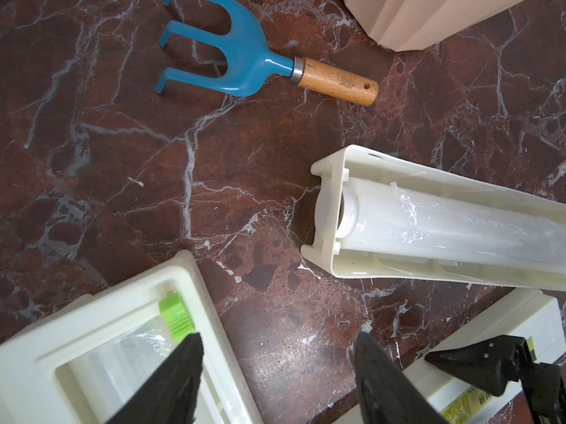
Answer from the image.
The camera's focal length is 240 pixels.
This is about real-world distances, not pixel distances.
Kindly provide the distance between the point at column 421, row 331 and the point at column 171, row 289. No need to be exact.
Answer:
That's roughly 28 cm.
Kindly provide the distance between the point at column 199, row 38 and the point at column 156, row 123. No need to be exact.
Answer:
That's roughly 7 cm.
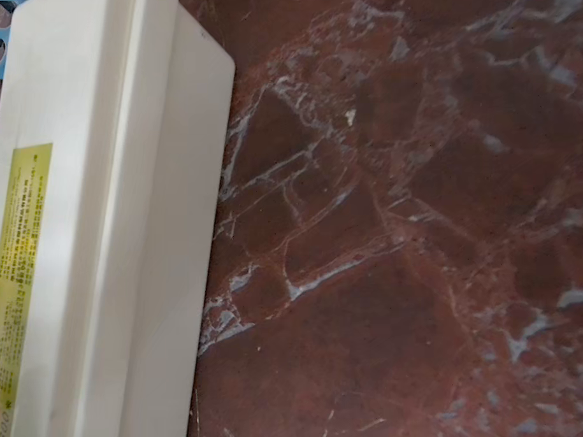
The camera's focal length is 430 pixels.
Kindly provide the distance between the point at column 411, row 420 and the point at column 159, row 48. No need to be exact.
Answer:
That's roughly 17 cm.
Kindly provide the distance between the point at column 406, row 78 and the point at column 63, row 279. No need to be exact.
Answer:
That's roughly 16 cm.
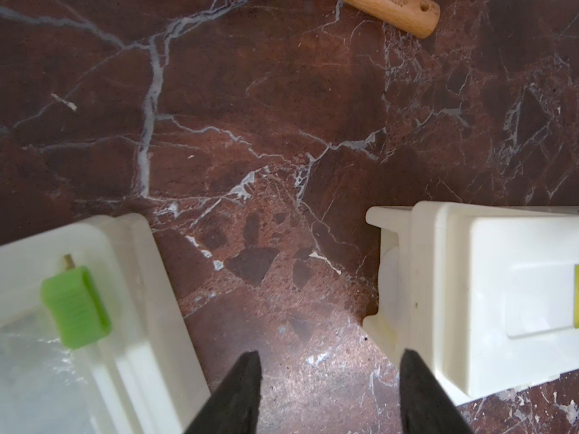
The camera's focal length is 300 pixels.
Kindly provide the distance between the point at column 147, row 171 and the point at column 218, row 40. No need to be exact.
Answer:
That's roughly 8 cm.
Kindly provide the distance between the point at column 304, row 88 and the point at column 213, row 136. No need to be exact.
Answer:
That's roughly 6 cm.
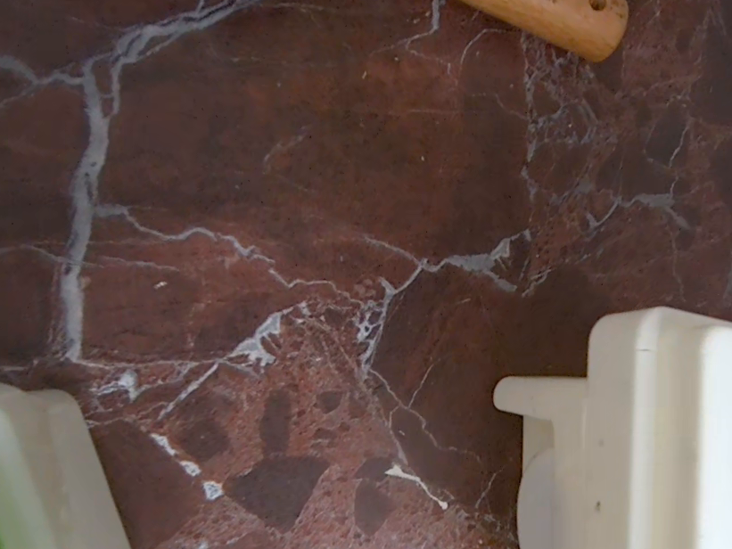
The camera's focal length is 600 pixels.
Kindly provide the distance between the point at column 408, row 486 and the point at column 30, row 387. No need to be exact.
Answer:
That's roughly 12 cm.
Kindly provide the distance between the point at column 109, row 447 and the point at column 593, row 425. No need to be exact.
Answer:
That's roughly 14 cm.
